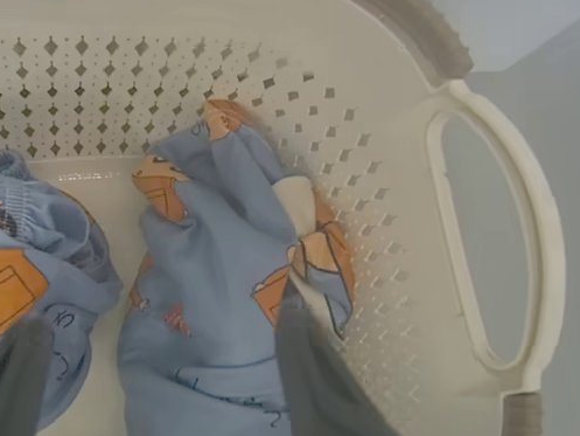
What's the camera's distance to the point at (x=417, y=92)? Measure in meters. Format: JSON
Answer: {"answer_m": 0.237}
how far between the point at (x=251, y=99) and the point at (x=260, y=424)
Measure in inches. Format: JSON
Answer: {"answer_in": 5.6}
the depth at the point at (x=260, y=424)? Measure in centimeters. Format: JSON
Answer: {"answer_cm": 23.4}
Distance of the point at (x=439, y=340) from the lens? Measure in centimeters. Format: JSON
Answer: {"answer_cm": 25.4}
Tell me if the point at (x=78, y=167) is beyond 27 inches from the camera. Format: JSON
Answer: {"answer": false}
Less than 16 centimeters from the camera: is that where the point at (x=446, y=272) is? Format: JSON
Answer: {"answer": false}
